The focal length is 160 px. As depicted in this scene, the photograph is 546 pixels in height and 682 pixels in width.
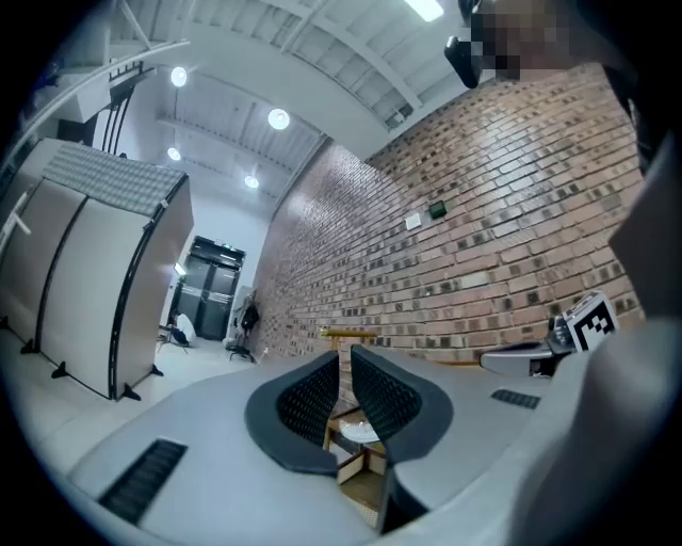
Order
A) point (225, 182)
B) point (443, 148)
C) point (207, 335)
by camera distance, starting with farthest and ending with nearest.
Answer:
point (225, 182), point (207, 335), point (443, 148)

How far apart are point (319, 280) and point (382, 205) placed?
0.903 meters

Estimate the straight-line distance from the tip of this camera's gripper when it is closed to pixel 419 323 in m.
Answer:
0.725

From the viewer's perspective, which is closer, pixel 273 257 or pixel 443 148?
pixel 443 148

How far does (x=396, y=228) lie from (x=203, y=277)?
6.021 metres

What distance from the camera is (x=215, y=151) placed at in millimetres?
4030

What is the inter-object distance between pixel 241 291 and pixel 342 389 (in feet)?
15.389

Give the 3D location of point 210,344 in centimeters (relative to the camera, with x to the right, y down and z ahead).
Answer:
(-358.3, 203.4, 340.4)

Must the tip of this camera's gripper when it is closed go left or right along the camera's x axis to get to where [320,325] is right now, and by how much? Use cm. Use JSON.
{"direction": "left", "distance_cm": 20.3}

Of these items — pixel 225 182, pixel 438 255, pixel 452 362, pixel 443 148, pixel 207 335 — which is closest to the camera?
pixel 452 362

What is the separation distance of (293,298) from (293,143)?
16.413 ft

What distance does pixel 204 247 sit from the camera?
4.493 m

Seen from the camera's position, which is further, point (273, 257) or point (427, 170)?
point (273, 257)

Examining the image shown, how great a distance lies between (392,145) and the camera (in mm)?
1276

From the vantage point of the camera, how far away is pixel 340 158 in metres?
2.247

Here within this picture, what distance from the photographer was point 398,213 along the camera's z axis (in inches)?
39.93

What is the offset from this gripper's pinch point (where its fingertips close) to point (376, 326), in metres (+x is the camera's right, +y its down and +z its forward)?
(0.187, 0.276, 0.783)

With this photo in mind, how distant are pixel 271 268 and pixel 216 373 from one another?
231.0 cm

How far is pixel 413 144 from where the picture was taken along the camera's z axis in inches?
41.73

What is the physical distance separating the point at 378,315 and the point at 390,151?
4.703 ft

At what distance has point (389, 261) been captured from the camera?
0.965 m

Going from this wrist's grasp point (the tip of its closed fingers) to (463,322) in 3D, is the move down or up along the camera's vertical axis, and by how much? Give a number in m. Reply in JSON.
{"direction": "down", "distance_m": 0.163}

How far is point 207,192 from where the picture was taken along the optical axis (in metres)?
4.683

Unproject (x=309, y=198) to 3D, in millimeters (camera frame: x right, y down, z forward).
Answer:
(-606, -1291, 2754)

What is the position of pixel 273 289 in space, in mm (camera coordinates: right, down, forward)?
(-1272, 358, 2800)

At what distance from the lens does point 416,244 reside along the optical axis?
0.850 meters

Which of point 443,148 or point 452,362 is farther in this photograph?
point 443,148
